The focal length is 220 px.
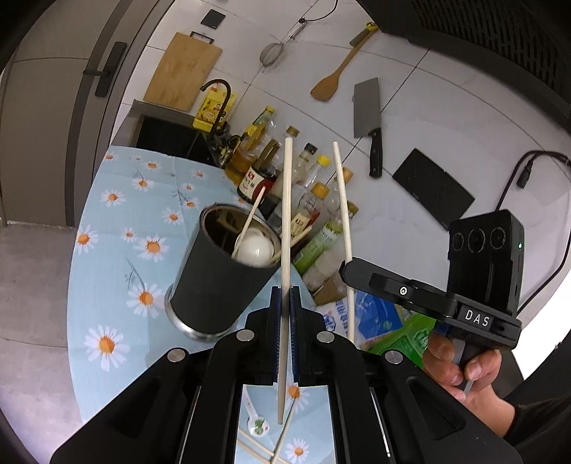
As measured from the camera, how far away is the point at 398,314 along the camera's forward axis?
1.223 ft

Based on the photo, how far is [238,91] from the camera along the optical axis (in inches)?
37.53

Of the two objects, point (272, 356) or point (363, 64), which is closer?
point (272, 356)

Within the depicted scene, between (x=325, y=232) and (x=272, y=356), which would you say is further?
(x=325, y=232)

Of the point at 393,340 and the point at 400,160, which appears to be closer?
the point at 393,340

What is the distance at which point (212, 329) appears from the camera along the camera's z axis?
27.5 centimetres

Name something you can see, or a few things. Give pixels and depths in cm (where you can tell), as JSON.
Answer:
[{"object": "pale chopstick", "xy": [286, 214]}, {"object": "daisy-print tablecloth", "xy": [107, 250], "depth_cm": 27.2}, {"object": "dark cup", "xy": [218, 282], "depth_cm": 21.6}, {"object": "white spoon", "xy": [255, 250], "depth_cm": 27.1}]

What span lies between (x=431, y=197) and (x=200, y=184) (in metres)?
0.583

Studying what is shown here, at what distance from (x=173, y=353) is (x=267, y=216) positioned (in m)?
0.578

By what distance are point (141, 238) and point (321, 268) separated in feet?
1.212

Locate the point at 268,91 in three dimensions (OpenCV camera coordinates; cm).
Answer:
(-7.9, -64.5, 81.3)

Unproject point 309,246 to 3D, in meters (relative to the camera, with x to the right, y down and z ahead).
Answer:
(0.054, 0.019, 0.517)

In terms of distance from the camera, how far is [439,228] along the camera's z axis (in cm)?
36.0

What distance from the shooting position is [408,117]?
1.327ft

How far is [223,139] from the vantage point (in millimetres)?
890

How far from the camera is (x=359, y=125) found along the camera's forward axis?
493 mm

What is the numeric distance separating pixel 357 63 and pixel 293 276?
66.5 cm

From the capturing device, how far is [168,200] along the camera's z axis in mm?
455
